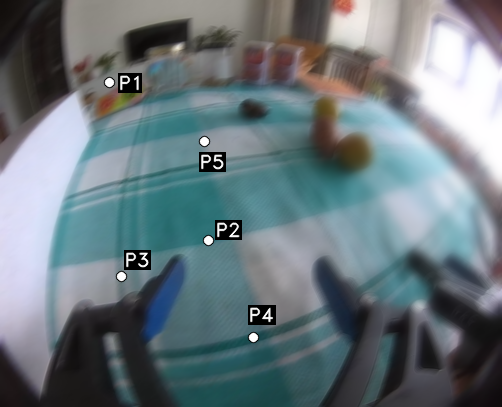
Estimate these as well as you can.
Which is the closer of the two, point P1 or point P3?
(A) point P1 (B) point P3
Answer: B
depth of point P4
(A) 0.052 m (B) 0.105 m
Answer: B
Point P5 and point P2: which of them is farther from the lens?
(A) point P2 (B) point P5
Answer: B
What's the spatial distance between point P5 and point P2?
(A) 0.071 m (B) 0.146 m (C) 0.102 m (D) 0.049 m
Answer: B
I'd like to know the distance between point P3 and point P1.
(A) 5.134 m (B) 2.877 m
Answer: B
